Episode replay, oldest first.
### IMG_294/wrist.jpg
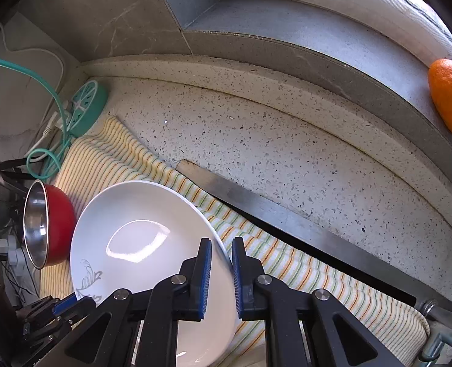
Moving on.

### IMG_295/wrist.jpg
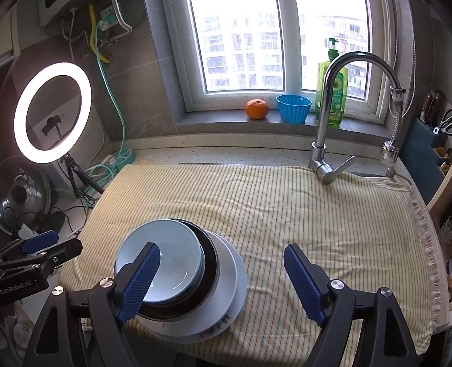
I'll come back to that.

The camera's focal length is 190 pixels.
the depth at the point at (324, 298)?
63 millimetres
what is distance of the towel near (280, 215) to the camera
363 millimetres
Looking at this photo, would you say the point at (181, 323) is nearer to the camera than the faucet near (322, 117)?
Yep
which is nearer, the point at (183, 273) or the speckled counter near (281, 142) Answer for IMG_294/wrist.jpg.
The point at (183, 273)
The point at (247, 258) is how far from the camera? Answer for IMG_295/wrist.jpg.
307 millimetres
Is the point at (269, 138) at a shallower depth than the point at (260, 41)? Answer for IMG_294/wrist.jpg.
Nope
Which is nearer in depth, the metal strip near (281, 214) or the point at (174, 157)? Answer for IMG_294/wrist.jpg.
The metal strip near (281, 214)
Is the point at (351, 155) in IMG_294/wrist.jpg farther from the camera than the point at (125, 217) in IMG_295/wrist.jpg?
Nope
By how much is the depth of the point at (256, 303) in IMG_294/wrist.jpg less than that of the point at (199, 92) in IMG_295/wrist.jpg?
578 millimetres
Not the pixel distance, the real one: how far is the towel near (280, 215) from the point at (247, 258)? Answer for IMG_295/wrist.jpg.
114 millimetres
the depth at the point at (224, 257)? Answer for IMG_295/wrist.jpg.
260 millimetres
